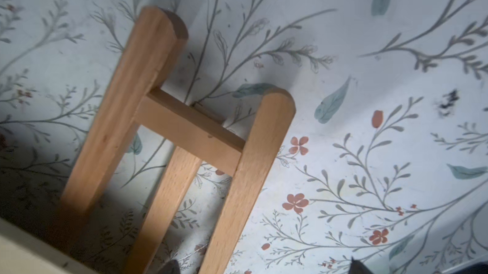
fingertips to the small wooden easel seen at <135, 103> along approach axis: 4.9 centimeters
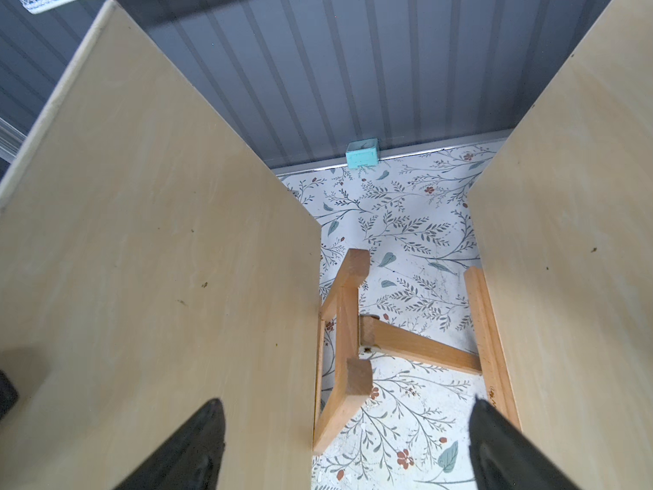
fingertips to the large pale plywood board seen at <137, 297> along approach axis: 6.8 centimeters
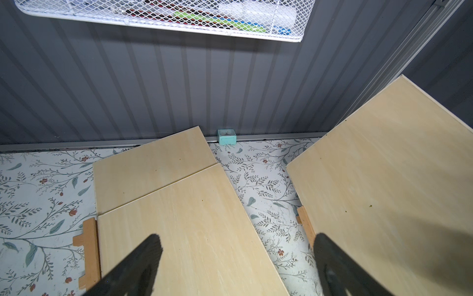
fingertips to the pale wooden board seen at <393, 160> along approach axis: 19.1 centimeters
